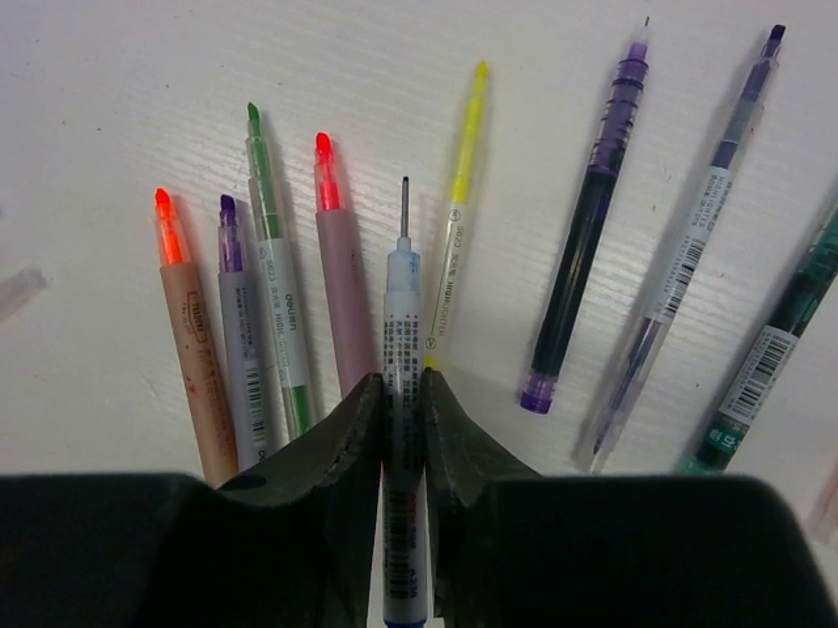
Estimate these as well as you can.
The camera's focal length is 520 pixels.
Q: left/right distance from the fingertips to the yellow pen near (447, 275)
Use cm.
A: Right 1.3 cm.
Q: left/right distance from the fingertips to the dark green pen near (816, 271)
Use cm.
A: Right 12.2 cm.
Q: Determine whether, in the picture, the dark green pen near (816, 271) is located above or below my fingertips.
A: Above.
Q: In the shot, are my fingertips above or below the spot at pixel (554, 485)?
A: Above.
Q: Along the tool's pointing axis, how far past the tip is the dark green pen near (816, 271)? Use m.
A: 0.026 m.
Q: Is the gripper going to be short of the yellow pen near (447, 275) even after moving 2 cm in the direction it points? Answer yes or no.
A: Yes.
